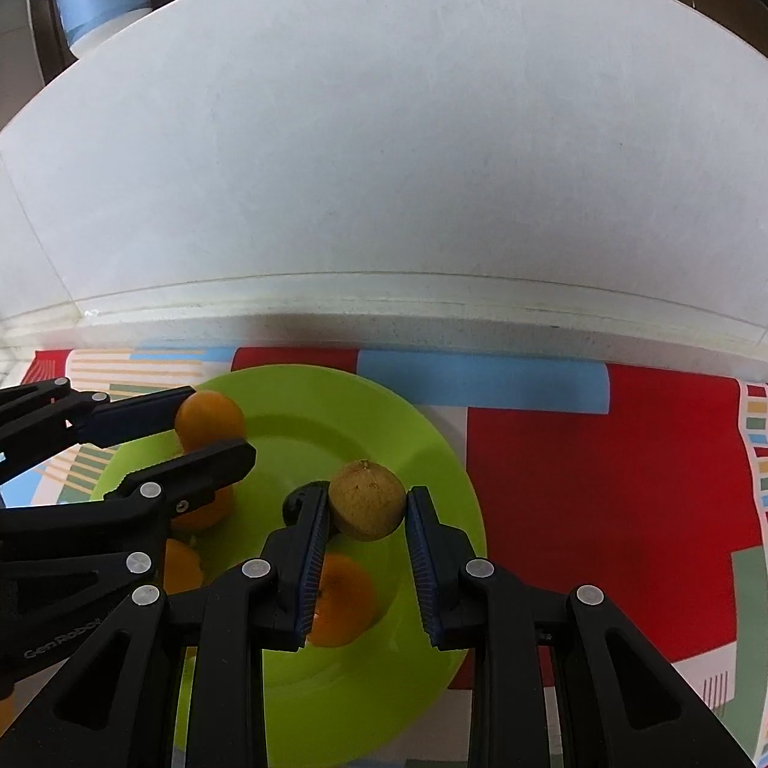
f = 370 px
<question>Is the bright patterned mat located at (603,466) or the brownish-yellow round fruit the nearer one?</question>
<answer>The brownish-yellow round fruit</answer>
<question>The brownish-yellow round fruit width?</question>
<answer>Approx. 1 inch</answer>
